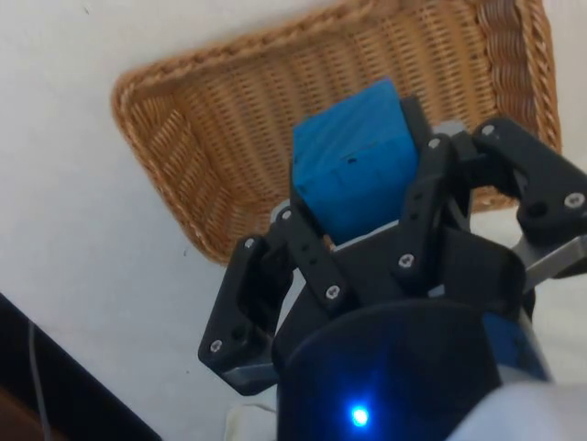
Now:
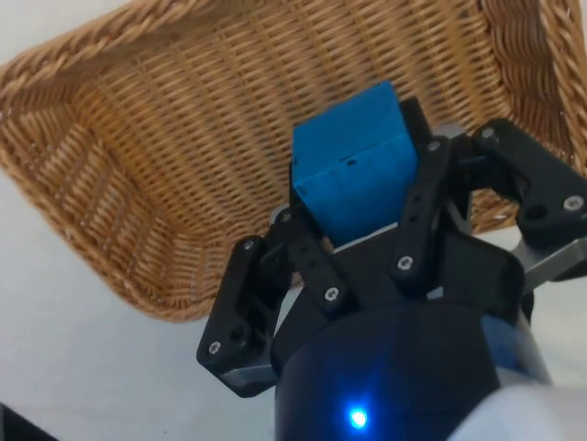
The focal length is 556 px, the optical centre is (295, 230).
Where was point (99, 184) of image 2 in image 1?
[187, 156]
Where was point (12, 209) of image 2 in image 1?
[104, 171]
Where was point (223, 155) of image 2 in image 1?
[282, 143]
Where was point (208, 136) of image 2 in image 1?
[273, 127]
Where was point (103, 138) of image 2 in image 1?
[192, 122]
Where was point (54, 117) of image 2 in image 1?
[163, 103]
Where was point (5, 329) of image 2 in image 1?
[73, 270]
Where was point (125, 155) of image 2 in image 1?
[206, 137]
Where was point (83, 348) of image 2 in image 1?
[135, 291]
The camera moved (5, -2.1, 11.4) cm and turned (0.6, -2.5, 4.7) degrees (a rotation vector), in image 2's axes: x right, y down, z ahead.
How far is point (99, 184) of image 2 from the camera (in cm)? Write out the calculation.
Same point in image 1: (187, 156)
Lens distortion: small
Corrected for the turn = (187, 156) rotated by (-0.6, 2.5, -4.7) degrees = (207, 170)
Disparity in x = 207 - 99 = 108 px
Pixels from centre = 207 - 295 = -88 px
Depth = (focal length * move right - pixels from centre * move ahead) / disparity = (556 * 5 - (-88) * 11.4) / 108 = (2780 - (-1003.2)) / 108 = 3783.2 / 108 = 35.0 cm
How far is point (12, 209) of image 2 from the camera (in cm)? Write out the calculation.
Same point in image 1: (104, 171)
Lens distortion: small
Corrected for the turn = (104, 171) rotated by (-0.6, 2.5, -4.7) degrees = (127, 192)
Disparity in x = 127 - 12 = 115 px
Pixels from centre = 127 - 295 = -168 px
Depth = (focal length * move right - pixels from centre * move ahead) / disparity = (556 * 5 - (-168) * 11.4) / 115 = (2780 - (-1915.2)) / 115 = 4695.2 / 115 = 40.8 cm
